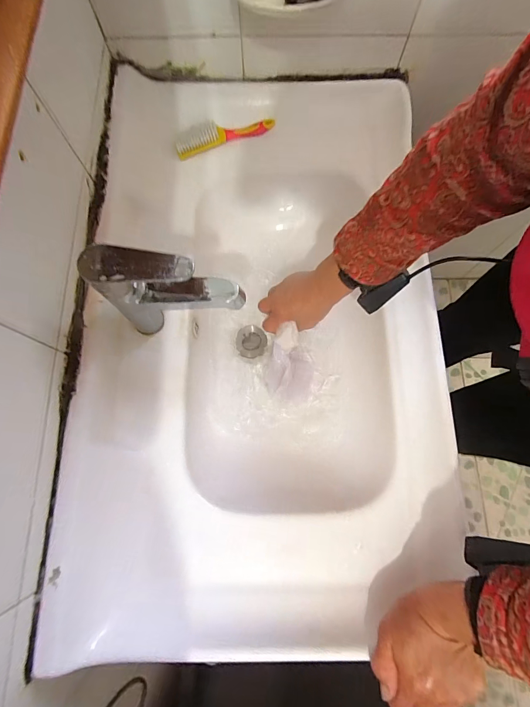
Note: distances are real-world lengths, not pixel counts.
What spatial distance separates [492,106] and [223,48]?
0.47m

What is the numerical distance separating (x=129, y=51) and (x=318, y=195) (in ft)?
1.17

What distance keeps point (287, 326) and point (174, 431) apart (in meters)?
0.23

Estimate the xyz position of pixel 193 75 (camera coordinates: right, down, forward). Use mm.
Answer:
(-116, -453, 557)

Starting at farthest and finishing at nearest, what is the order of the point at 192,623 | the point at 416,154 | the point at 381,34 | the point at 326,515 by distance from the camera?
the point at 381,34
the point at 326,515
the point at 192,623
the point at 416,154

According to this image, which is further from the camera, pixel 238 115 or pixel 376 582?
pixel 238 115

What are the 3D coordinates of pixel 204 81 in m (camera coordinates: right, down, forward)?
(-0.100, -0.449, 0.565)

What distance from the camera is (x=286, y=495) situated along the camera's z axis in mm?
481

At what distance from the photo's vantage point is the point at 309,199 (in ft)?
1.93

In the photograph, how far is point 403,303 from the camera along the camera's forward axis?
48.1cm

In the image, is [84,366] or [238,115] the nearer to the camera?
[84,366]

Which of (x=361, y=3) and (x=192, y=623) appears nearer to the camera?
(x=192, y=623)

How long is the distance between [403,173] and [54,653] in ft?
1.90

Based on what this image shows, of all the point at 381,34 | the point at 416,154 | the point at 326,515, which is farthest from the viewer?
the point at 381,34

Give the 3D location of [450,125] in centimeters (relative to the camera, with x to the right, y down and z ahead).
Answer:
(15.4, -18.9, 28.4)

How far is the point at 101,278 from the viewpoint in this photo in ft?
1.07

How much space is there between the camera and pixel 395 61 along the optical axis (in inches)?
21.48

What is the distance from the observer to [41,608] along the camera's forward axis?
34.1 centimetres

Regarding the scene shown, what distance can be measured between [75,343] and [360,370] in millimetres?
419

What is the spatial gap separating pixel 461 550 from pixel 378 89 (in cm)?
69.3

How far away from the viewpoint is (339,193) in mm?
594

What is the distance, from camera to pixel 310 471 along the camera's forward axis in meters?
0.51

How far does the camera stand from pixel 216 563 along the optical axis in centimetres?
42.4
